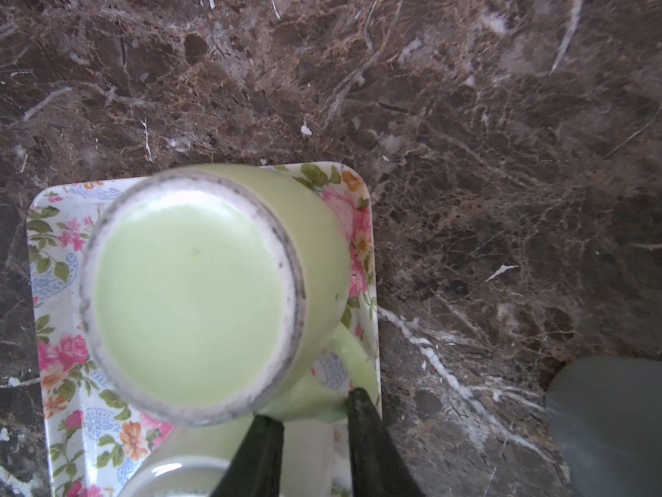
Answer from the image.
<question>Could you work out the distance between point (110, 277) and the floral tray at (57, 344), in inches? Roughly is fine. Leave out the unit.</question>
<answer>7</answer>
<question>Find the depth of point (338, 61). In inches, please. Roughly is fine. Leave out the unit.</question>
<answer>6</answer>
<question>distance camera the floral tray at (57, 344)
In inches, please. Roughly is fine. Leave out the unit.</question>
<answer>7</answer>
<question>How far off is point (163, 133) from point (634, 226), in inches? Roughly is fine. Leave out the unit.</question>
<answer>11</answer>
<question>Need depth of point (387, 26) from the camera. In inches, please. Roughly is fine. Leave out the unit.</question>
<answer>6</answer>
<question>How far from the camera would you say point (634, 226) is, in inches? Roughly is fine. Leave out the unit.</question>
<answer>6</answer>
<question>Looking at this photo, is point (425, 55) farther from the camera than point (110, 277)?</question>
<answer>yes</answer>
